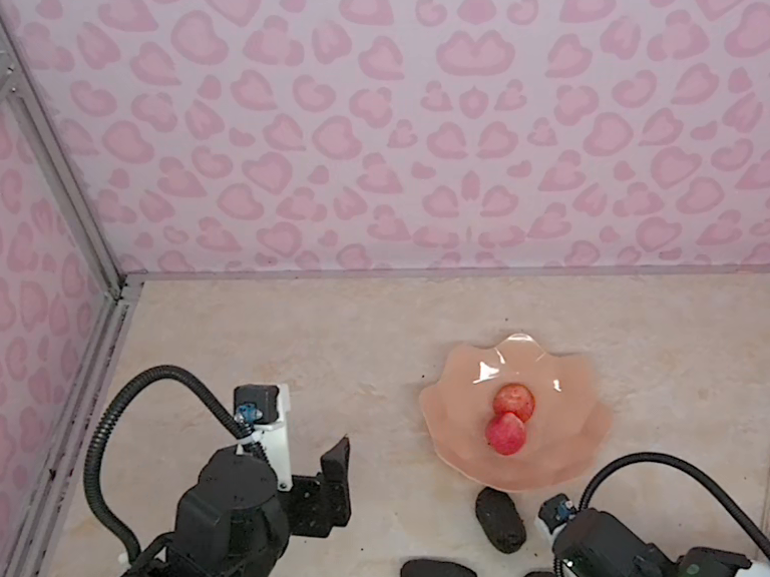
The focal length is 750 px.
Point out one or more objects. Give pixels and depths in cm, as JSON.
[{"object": "dark avocado near bowl", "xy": [496, 513], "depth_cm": 91.4}]
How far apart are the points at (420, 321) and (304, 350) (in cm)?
18.6
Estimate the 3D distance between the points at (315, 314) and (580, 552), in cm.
65.5
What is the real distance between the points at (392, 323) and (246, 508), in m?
0.68
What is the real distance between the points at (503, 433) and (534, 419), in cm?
7.6
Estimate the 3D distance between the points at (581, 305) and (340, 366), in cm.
39.5
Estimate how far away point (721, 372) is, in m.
1.10
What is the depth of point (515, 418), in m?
1.00
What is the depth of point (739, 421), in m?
1.05
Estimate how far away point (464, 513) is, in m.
0.96
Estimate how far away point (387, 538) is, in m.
0.95
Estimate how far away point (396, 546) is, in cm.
93.5
